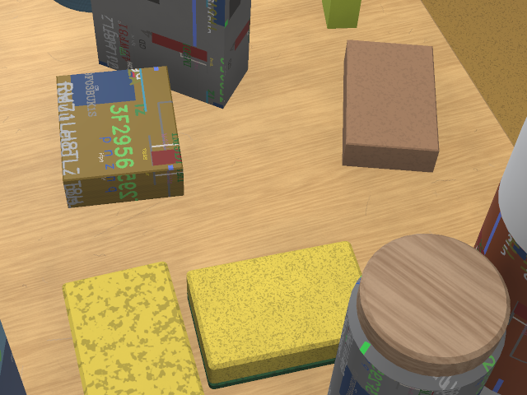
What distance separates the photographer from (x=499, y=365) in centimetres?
46.0

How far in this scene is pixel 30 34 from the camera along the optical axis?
26.31 inches

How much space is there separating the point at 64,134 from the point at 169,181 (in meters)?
0.069

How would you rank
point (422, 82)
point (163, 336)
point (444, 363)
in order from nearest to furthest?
1. point (444, 363)
2. point (163, 336)
3. point (422, 82)

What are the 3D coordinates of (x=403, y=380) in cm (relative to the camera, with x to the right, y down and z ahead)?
(5.7, 7.4, 38.9)

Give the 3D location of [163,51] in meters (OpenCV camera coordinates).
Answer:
(-0.064, -0.093, 0.615)

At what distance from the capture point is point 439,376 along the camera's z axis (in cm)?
38.4

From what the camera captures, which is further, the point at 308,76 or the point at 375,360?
the point at 308,76

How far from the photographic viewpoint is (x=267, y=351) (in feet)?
1.645

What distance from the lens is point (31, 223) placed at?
1.884ft

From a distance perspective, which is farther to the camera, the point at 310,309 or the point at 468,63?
the point at 468,63

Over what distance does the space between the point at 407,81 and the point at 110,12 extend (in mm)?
195

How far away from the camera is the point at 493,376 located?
0.470m

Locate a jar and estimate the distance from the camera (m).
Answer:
(422,321), 0.384 m

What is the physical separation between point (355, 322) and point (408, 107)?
24.4 centimetres

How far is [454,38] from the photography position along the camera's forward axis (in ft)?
5.241

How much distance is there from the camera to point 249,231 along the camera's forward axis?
578 millimetres

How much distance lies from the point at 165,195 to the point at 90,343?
4.84 inches
